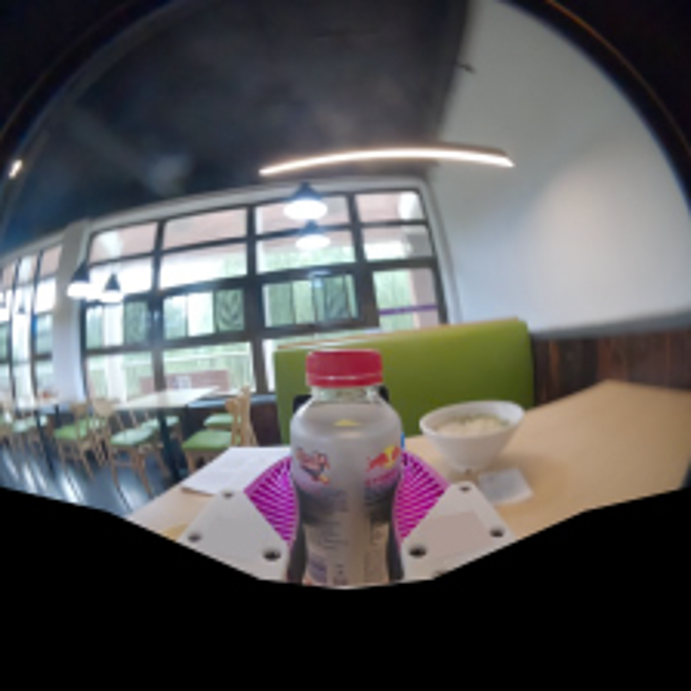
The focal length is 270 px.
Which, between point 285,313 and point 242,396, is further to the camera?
point 285,313

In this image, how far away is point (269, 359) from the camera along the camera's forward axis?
2899 millimetres

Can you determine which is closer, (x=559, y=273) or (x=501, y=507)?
(x=501, y=507)

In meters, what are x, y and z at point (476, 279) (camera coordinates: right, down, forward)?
(1.133, -0.568, 2.123)

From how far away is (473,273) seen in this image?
2.161 metres

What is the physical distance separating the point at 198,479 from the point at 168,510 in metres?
0.142

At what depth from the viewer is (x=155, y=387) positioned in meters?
2.595

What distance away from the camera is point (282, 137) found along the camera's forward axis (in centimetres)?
197.5

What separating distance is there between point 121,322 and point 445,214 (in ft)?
13.308

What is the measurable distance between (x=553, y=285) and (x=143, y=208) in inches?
158.68

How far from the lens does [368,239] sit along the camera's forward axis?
2901 millimetres

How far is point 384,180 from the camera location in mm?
2734

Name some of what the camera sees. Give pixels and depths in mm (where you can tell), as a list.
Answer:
- bottle (343, 464): 92 mm
- bowl (473, 433)
- pale table (603, 448)

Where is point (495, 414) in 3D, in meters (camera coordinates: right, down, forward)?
(0.288, 0.138, 0.456)

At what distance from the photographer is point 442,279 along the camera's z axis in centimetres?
287.4

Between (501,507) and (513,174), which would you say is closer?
(501,507)

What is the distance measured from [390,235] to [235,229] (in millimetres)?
1830

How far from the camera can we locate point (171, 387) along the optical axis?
269.5 cm
